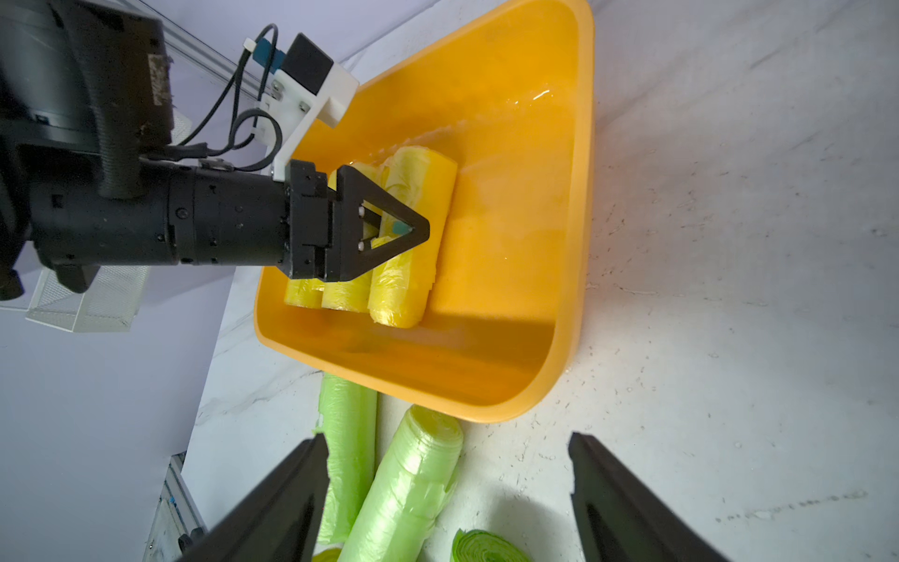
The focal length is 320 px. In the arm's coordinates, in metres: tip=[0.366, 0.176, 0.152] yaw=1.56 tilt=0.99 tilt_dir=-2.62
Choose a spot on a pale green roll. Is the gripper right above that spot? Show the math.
Pale green roll: at (475, 545)
Spot straight below the gripper: (580, 424)
Error right in the image ~ -0.063 m
Error up in the image ~ -0.066 m
Image right, in the arm's axes = (cos(yaw), sin(yaw)) = (cos(1.56), sin(1.56)) = (0.011, 1.000)
Image up, in the arm's axes = (-sin(yaw), cos(yaw)) = (-1.000, 0.011)
Move = error right * image right + error up * image up = -0.063 * (0.011, 1.000) + (-0.066) * (-1.000, 0.011) = (0.065, -0.064) m
New position = tip + move = (0.366, 0.176) + (0.065, -0.064) = (0.431, 0.112) m
Length of the move = sqrt(0.065**2 + (-0.064)**2) = 0.091 m
Lined up (within 0.02 m)? 0.091 >= 0.02, so no
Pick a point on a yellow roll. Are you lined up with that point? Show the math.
Yellow roll: at (419, 172)
Spot straight below the gripper: (580, 424)
Error right in the image ~ -0.090 m
Error up in the image ~ 0.179 m
Image right, in the arm's axes = (cos(yaw), sin(yaw)) = (cos(1.56), sin(1.56)) = (0.011, 1.000)
Image up, in the arm's axes = (-sin(yaw), cos(yaw)) = (-1.000, 0.011)
Move = error right * image right + error up * image up = -0.090 * (0.011, 1.000) + 0.179 * (-1.000, 0.011) = (-0.180, -0.088) m
New position = tip + move = (0.366, 0.176) + (-0.180, -0.088) = (0.186, 0.088) m
Length of the move = sqrt((-0.180)**2 + (-0.088)**2) = 0.200 m
Lined up (within 0.02 m)? 0.200 >= 0.02, so no
